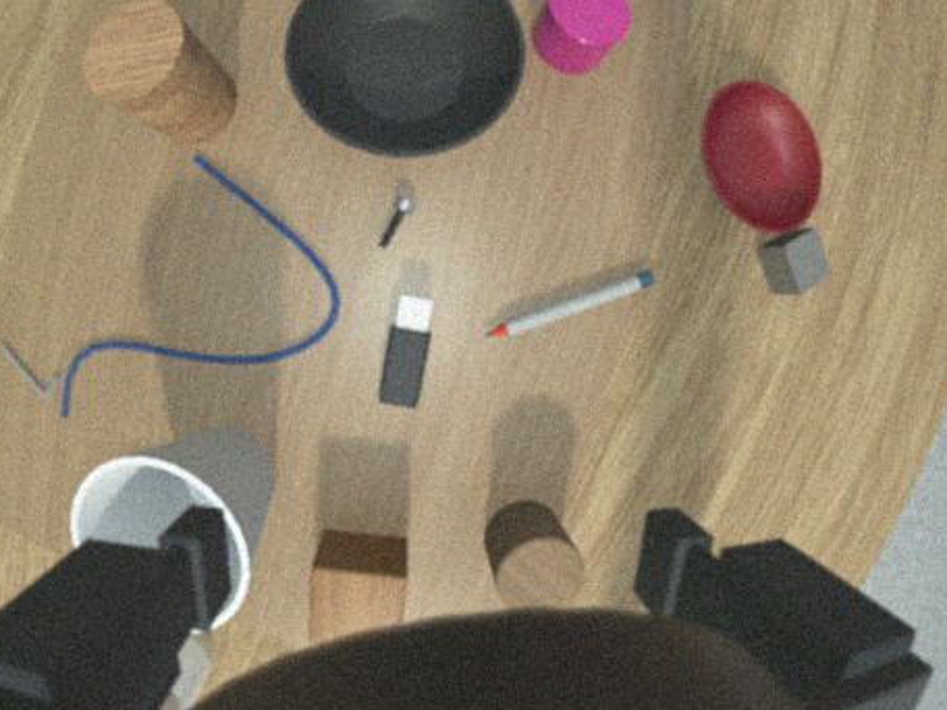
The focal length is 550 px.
alignment offset from the gripper's centerline to the plug seen at (406, 353) (centimeters; use signs: + is left and down): (1, -3)
the block seen at (356, 584) lateral offset from the fingertips (centimeters; count left as positive): 3
the pen seen at (574, 304) left-right offset from the fingertips (centimeters; count left as positive): -9
the cup seen at (165, 495) side relative to gripper (left/right): left
TCP to the plug seen at (406, 353) along tool axis (centimeters): 17
the bolt seen at (395, 221) horizontal side vs hand: left
